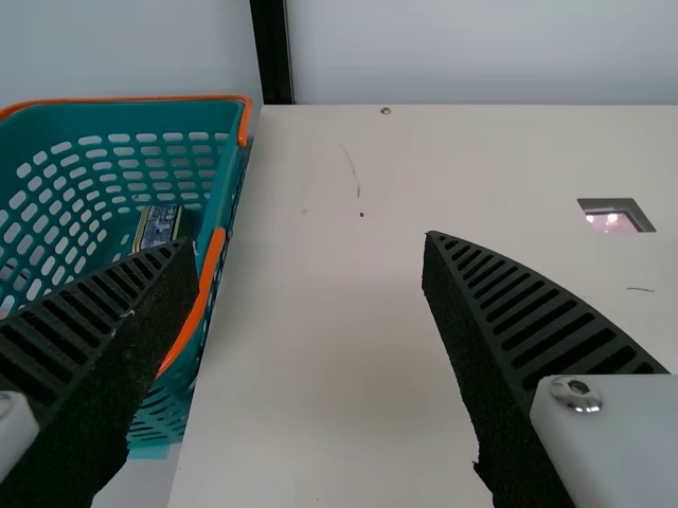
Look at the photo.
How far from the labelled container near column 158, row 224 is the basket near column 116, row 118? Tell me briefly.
Roughly 13.9 cm in a straight line.

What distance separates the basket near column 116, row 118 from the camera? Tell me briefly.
50.0 cm from the camera.

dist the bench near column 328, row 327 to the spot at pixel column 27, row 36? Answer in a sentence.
I'd say 56.8 cm.

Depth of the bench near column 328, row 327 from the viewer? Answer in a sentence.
Its depth is about 33.6 cm.

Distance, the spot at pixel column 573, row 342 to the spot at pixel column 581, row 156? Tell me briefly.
Around 48.5 cm.

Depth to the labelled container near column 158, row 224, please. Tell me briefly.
Close to 53.5 cm.

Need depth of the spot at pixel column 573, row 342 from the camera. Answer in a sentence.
That's 8.3 cm.

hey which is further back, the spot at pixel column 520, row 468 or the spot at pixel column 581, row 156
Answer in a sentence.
That's the spot at pixel column 581, row 156.

